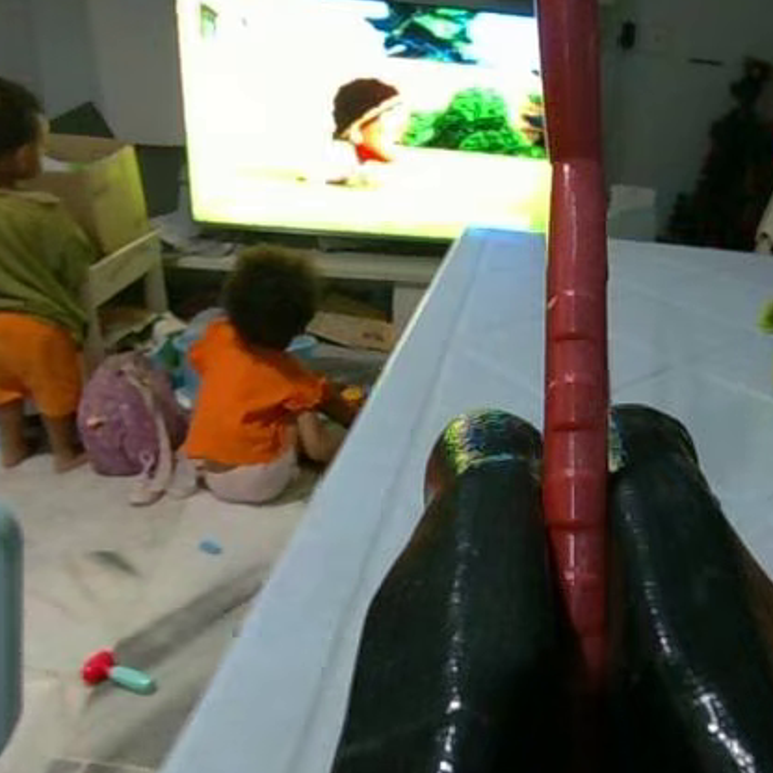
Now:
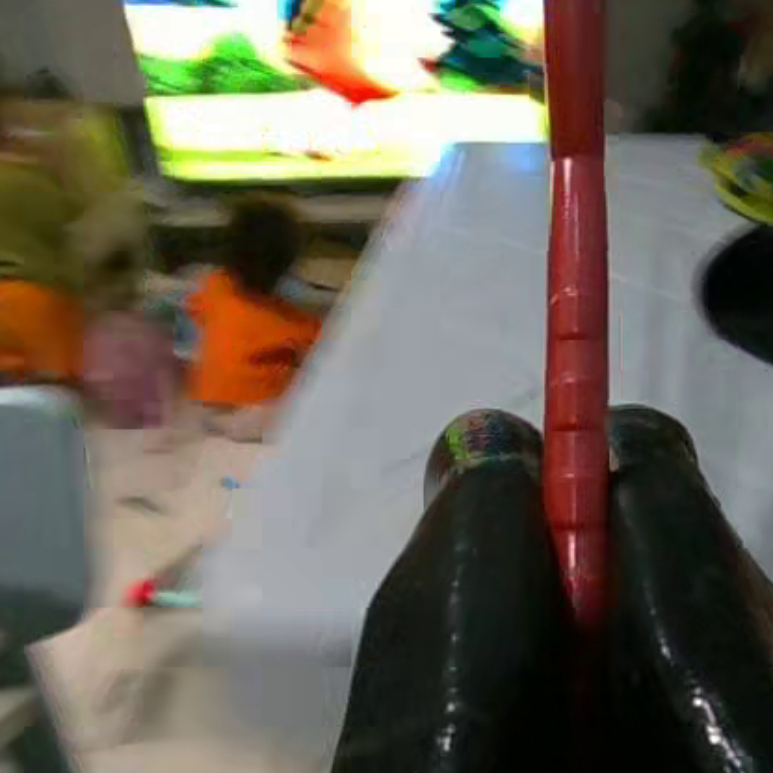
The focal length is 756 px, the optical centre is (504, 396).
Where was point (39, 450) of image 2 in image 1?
out of view
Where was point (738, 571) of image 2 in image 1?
on the gripper
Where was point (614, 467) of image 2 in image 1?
on the gripper
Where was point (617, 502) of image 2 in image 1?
on the gripper
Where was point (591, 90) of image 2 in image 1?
on the gripper
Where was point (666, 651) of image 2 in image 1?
on the gripper
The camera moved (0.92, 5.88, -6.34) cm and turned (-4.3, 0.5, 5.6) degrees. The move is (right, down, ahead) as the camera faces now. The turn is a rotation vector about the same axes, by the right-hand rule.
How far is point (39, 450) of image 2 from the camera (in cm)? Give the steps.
In image 1: out of view, so can't triangulate
Depth by eye ≈ 48.6 cm
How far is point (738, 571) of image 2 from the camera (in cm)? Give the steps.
In image 1: it moves with the camera, so can't triangulate
Depth by eye ≈ 6.3 cm
